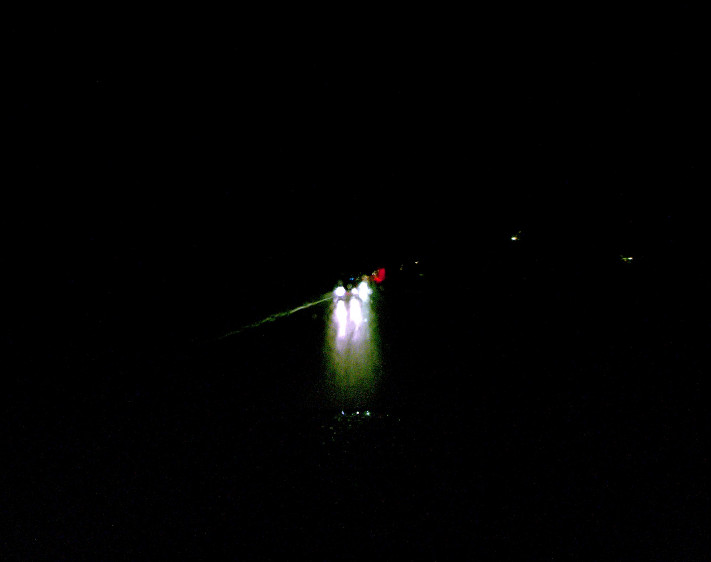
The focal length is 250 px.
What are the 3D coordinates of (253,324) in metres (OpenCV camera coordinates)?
(-4.45, 1.74, 10.77)

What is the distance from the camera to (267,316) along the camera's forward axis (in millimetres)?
13498

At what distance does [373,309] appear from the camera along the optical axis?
1490cm

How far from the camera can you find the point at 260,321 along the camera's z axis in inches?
456

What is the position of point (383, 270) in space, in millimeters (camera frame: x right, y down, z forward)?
(8382, -4134, 79857)

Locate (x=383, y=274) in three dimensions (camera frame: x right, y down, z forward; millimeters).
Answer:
(8560, -3148, 79873)

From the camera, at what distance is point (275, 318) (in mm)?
12098

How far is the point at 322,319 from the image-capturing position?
1185 centimetres

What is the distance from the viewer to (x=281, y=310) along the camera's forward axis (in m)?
16.6

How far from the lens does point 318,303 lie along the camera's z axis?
20.6m

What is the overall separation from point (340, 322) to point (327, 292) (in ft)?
79.8

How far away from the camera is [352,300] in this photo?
22.8 meters

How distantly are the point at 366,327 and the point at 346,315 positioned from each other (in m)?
3.67

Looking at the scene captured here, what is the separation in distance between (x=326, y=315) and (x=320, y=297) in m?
13.7

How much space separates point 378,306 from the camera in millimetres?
16365
